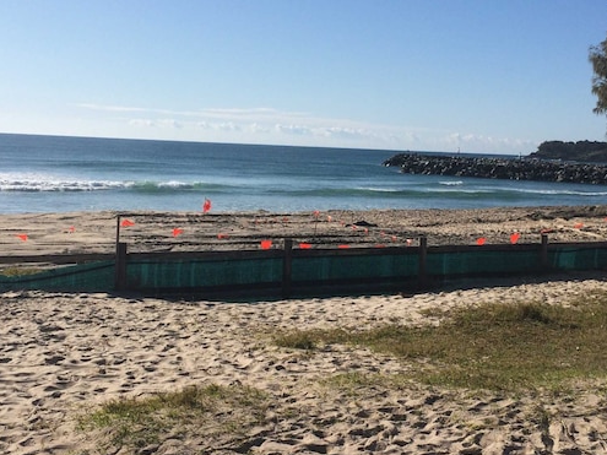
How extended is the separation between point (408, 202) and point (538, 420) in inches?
1609

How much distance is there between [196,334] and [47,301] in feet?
9.11

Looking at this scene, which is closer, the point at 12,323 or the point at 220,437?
the point at 220,437

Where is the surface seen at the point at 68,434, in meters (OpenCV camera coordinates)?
(-1.81, 1.59, 5.44)

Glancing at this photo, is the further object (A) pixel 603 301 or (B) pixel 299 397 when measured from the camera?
(A) pixel 603 301

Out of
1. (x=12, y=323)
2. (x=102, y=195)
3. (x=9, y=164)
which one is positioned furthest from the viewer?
(x=9, y=164)

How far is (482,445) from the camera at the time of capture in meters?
5.29

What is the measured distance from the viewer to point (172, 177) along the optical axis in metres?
65.4

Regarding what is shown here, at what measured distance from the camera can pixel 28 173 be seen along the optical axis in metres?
61.2

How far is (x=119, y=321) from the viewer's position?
9.46 metres

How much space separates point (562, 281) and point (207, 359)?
846 cm

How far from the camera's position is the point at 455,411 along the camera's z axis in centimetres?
603

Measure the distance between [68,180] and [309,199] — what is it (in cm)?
2101

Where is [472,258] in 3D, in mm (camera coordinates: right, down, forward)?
(3347, 600, 13387)

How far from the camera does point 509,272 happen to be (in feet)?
45.3

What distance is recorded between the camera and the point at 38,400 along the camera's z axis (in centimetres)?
627

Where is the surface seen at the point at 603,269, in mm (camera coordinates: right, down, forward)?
(6613, 914, 14814)

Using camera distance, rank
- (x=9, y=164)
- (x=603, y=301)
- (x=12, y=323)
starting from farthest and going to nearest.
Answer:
(x=9, y=164)
(x=603, y=301)
(x=12, y=323)

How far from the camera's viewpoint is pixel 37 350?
26.0ft

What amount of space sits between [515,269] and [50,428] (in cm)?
1048

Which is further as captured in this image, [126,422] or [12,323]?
[12,323]

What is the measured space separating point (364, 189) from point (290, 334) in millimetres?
48721

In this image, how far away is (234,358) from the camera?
25.7 feet
